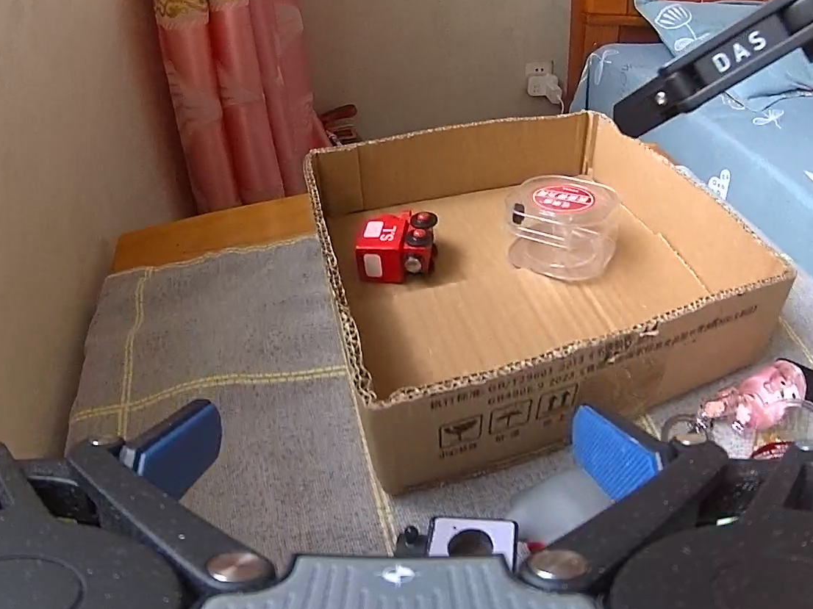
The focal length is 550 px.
- In the wrist camera image, which vertical direction is the red toy train from the cardboard box @ <483, 404>? Reply with down or up.
= up
- The red toy train stays put; to reach it, must the cardboard box @ <483, 404> move farther from the camera or closer to it?
= farther
- Does the red toy train measure more than 0.02 m in width? True or false?
= true
